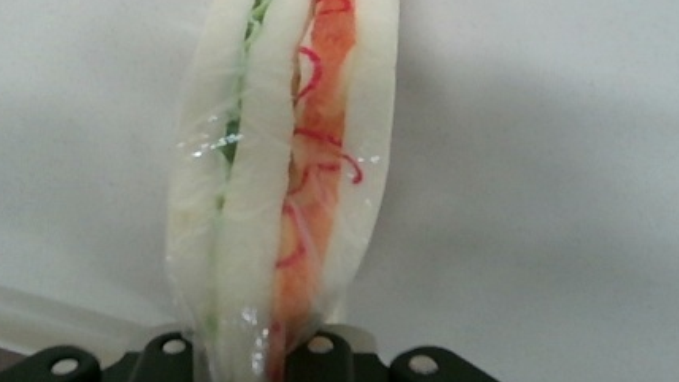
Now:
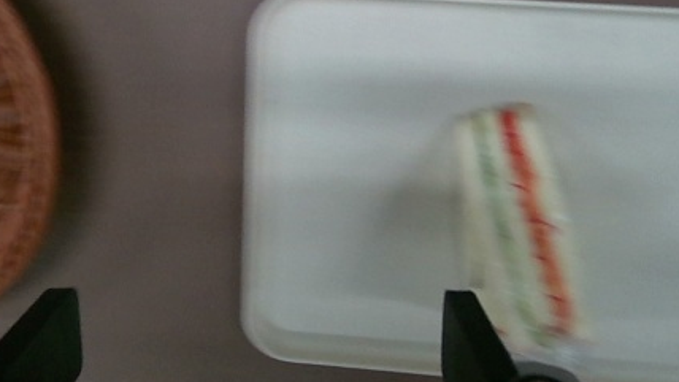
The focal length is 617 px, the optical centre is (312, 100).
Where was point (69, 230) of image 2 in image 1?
out of view
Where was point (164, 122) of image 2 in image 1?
out of view
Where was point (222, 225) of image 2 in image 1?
out of view
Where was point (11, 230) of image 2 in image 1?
out of view
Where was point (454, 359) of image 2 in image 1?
on the gripper
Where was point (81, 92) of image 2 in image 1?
out of view
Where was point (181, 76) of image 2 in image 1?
out of view
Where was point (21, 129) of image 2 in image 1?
out of view
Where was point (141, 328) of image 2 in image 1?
out of view
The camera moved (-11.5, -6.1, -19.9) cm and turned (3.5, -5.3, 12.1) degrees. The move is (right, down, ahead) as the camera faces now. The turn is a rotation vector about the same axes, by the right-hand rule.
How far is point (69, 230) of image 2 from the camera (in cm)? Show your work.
Same point in image 1: out of view, so can't triangulate
Depth by eye ≈ 44.8 cm
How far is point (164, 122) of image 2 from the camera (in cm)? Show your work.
Same point in image 1: out of view, so can't triangulate
Depth by eye ≈ 42.4 cm
